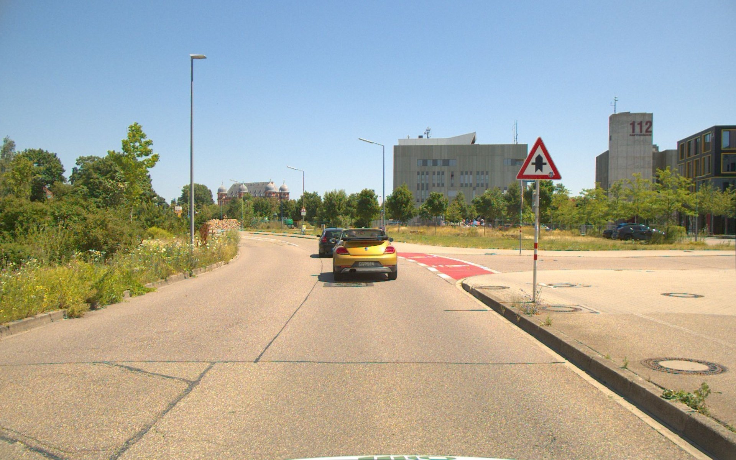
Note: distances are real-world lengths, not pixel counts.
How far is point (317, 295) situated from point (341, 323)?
407 centimetres

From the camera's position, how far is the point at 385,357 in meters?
7.08

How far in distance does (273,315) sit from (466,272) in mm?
10054

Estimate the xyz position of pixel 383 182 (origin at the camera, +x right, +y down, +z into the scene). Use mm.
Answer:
(862, -3817, 56874)

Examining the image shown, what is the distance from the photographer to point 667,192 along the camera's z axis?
1889 inches

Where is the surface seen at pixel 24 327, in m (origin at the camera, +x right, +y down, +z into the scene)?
(-5.33, 1.47, 9.45)

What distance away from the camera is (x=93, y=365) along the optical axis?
6.70 meters

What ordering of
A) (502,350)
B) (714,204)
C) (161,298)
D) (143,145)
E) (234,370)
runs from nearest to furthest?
(234,370)
(502,350)
(161,298)
(143,145)
(714,204)

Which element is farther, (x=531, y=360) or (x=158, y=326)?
(x=158, y=326)

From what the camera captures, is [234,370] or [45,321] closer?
[234,370]

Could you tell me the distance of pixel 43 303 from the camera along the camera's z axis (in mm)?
10238

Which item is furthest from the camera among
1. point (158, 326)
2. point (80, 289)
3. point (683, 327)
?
point (80, 289)

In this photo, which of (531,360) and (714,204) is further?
(714,204)

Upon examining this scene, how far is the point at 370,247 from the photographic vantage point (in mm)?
16577

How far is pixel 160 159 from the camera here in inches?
1067

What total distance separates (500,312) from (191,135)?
60.5 ft

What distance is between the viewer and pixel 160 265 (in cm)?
1681

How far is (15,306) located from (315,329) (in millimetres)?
4778

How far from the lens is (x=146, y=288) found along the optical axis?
14.8m

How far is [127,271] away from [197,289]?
168 centimetres

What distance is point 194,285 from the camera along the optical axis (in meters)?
16.2

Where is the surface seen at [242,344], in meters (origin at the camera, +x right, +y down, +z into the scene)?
(-1.65, 1.42, 7.79)

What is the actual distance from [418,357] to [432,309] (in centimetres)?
404
